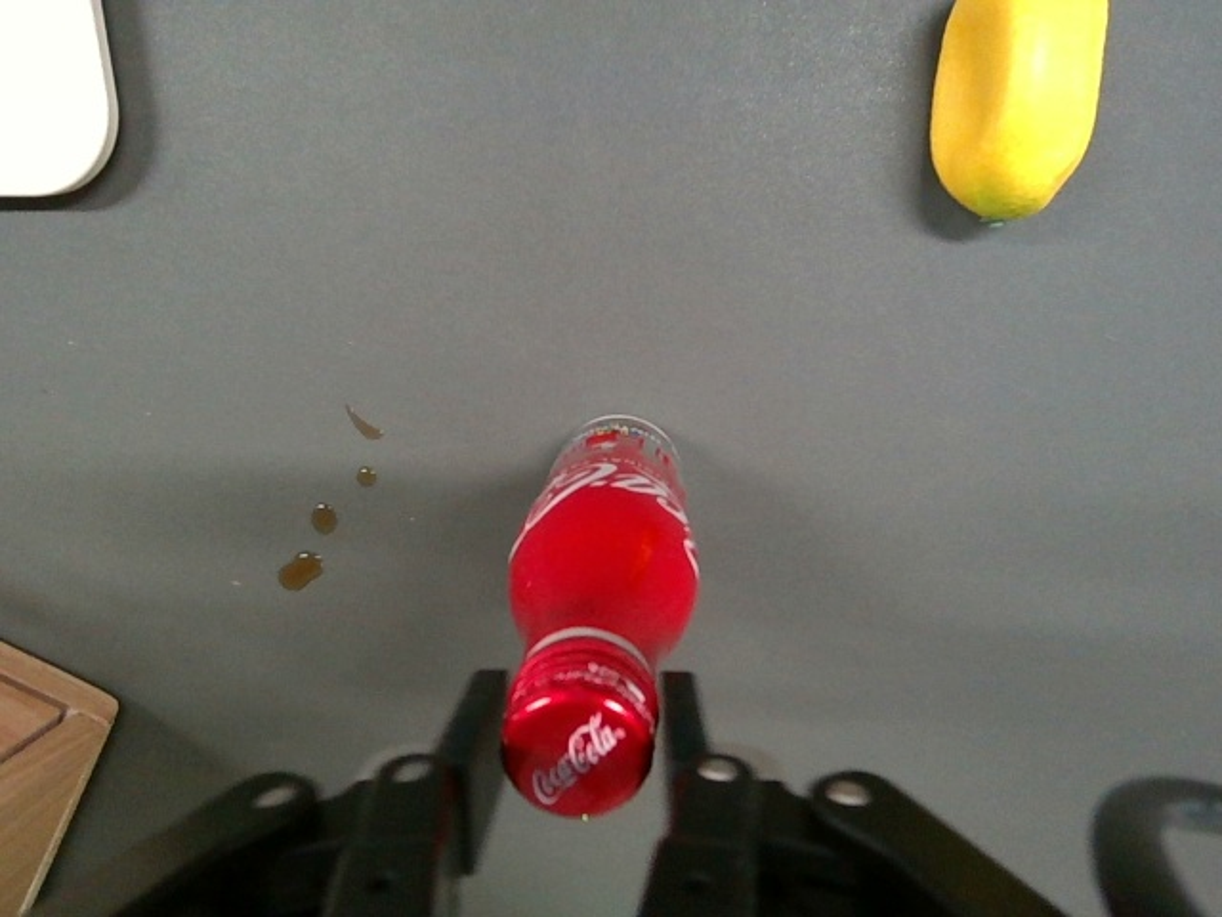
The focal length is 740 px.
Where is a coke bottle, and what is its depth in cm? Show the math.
Position in the image: (604, 574)
Edge pixels: (512, 614), (687, 621)
Span in pixels = √((687 - 512)² + (621 - 614)²) = 175 px
Actual span ≈ 4.3 cm
Distance = focal length × actual span / span in pixels = 740 × 4.3 / 175 = 18.2 cm
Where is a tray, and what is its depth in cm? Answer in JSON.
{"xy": [48, 96], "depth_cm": 27.0}
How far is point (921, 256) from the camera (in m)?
0.281
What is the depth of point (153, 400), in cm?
30.2
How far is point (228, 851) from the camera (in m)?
0.091
